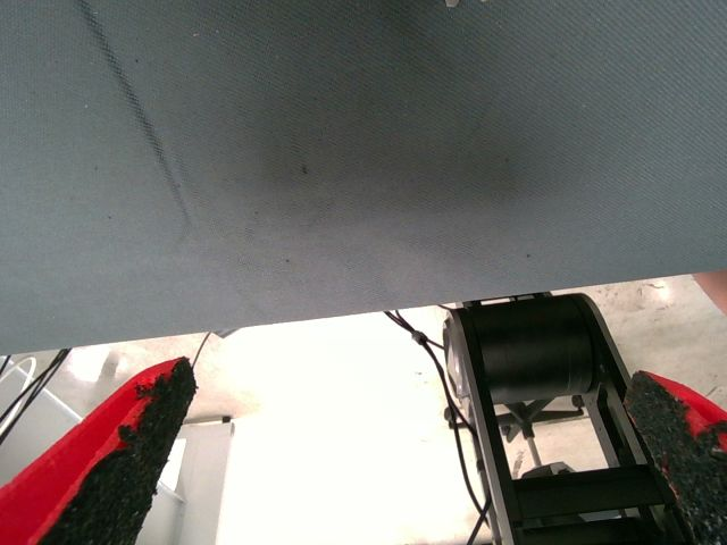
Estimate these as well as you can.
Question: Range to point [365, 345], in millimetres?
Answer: Around 1653 millimetres

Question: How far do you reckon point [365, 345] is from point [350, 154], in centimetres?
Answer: Around 152.7 centimetres

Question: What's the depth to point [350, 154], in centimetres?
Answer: Around 15.6 centimetres

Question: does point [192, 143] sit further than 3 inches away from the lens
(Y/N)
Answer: Y

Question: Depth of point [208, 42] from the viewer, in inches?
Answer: Around 5.0 inches

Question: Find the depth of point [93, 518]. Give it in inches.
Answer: Around 2.4 inches

